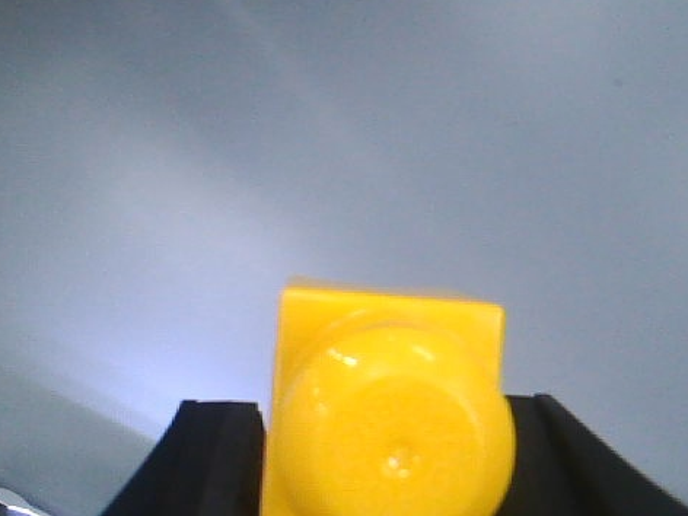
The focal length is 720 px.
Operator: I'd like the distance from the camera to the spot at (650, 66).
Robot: 125.6 cm.
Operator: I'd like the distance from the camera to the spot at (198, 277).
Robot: 107.3 cm.
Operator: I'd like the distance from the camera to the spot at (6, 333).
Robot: 102.3 cm.
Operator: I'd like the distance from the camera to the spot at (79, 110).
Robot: 113.6 cm.
